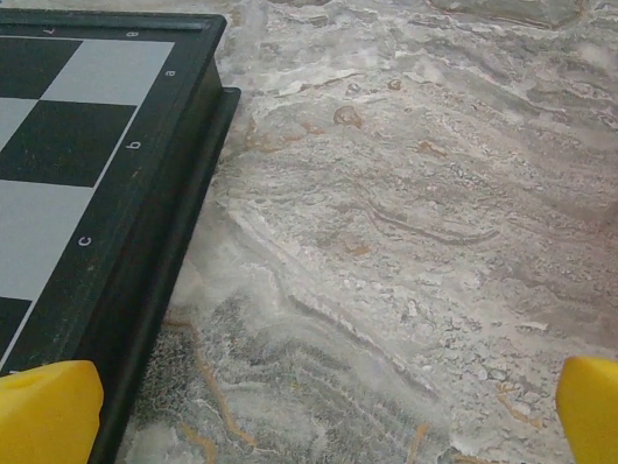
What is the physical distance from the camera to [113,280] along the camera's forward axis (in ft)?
0.44

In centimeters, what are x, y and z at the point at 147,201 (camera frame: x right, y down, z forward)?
(-5.2, -1.0, 14.9)

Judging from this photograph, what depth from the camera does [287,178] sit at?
7.79 inches

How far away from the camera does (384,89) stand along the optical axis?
0.750ft

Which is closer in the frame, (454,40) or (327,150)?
(327,150)

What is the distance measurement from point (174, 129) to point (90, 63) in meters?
0.06

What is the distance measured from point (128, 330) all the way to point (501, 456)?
120 millimetres

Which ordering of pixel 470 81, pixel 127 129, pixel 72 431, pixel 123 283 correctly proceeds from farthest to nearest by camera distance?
pixel 470 81, pixel 127 129, pixel 123 283, pixel 72 431

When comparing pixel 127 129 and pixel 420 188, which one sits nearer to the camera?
pixel 127 129

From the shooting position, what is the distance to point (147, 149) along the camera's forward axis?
156mm

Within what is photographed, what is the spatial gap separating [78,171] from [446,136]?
5.97 inches

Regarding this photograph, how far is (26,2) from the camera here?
29.9 cm

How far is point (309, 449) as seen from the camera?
0.451 feet

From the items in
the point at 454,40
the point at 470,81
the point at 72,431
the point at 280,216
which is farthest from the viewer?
the point at 454,40

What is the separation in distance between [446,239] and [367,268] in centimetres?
3.3

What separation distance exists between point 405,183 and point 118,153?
0.368 ft

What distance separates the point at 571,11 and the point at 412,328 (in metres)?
0.23

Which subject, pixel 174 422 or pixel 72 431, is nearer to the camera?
pixel 72 431

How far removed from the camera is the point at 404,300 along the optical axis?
0.534 ft

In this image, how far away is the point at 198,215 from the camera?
0.19 m

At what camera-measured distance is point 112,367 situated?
0.464 ft

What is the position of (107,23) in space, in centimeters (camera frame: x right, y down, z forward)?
(-8.9, -9.2, 20.0)

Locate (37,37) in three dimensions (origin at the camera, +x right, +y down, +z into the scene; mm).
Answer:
(-119, -85, 198)
